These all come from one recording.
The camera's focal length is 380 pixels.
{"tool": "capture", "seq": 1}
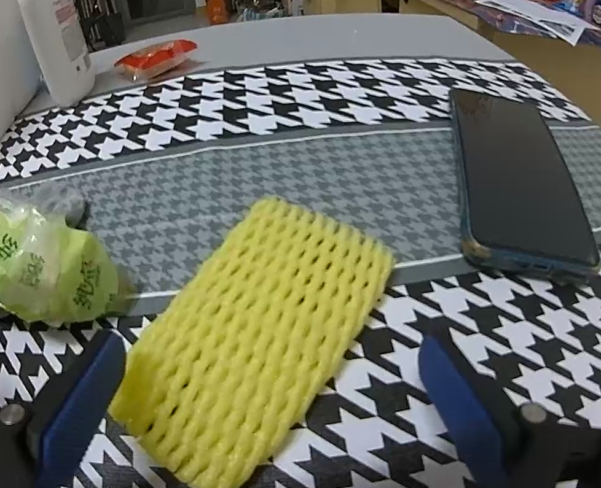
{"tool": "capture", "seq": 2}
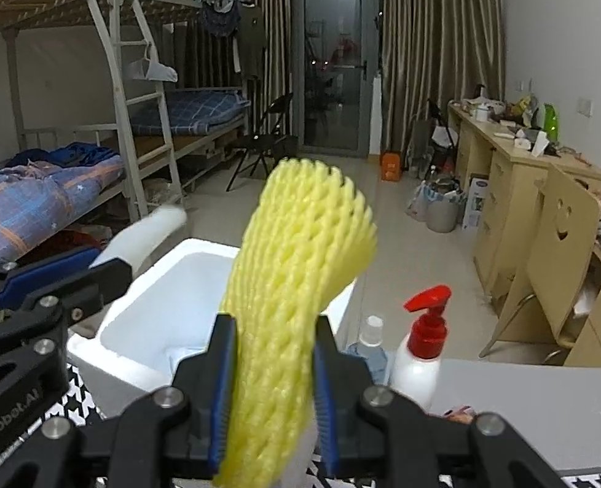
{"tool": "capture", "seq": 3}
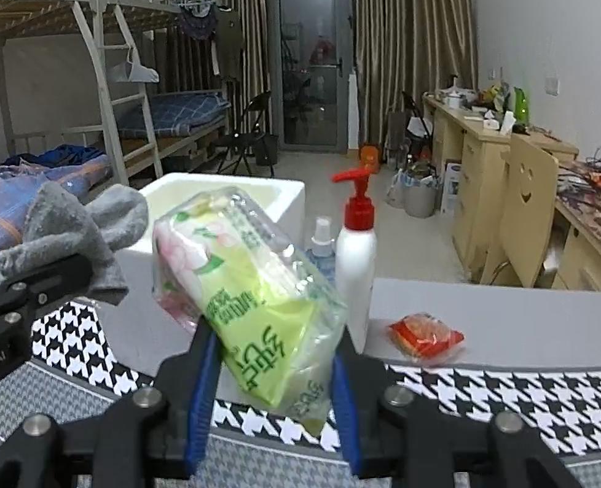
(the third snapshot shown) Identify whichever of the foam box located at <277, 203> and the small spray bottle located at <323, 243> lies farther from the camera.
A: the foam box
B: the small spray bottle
B: the small spray bottle
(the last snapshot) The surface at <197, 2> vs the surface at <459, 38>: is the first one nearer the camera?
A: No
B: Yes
B: Yes
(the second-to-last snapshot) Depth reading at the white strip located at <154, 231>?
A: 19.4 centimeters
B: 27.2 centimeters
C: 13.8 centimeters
A: 19.4 centimeters
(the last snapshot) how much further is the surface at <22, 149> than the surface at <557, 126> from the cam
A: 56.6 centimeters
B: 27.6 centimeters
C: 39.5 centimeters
C: 39.5 centimeters
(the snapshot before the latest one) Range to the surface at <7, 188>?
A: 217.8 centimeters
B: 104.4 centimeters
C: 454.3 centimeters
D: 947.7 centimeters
B: 104.4 centimeters
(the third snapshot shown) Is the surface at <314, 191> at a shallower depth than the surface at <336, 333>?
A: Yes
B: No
B: No
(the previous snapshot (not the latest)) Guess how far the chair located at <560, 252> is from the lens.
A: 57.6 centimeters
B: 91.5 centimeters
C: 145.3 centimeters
B: 91.5 centimeters
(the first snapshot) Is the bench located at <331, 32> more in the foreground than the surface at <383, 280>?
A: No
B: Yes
A: No
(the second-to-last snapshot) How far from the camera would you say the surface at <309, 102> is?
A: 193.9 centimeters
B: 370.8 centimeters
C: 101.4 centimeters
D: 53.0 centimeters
B: 370.8 centimeters
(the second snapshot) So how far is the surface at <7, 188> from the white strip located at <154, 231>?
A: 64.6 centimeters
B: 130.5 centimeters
B: 130.5 centimeters
